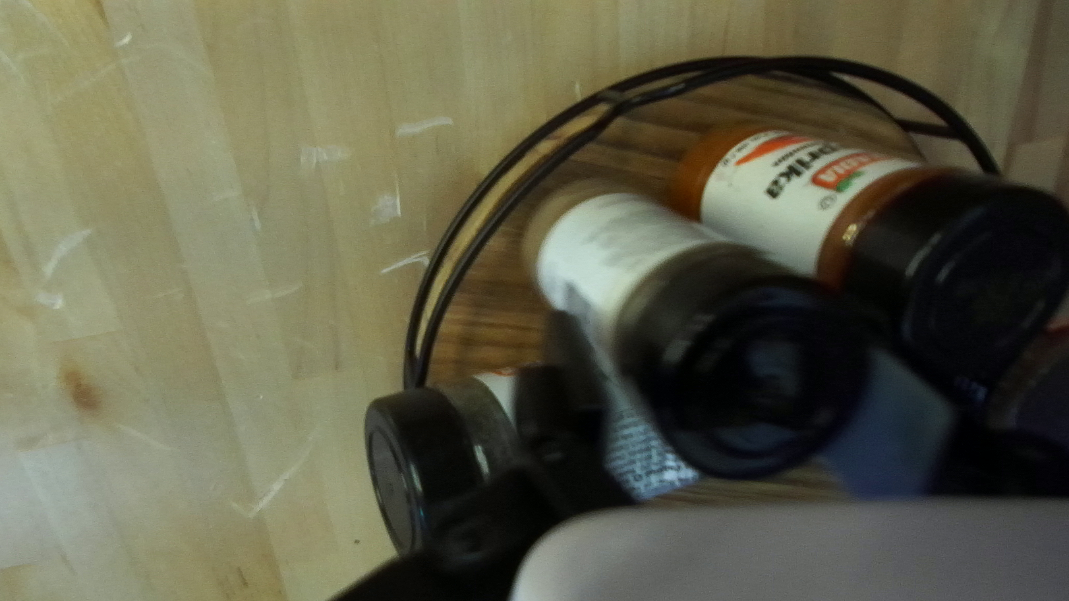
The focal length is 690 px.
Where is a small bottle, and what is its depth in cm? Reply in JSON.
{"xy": [941, 243], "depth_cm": 14.5}
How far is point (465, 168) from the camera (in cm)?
25.7
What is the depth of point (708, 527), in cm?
7.7
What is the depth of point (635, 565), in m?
0.07
